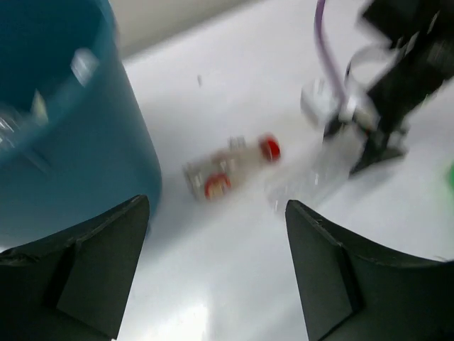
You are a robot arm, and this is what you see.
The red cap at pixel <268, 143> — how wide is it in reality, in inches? 1.1 in
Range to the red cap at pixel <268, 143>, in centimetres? 42.3 cm
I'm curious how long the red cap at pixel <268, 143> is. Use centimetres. 4.1 cm
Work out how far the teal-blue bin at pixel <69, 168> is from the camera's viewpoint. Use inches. 8.2 in
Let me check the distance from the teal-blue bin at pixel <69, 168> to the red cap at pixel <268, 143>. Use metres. 0.284 m
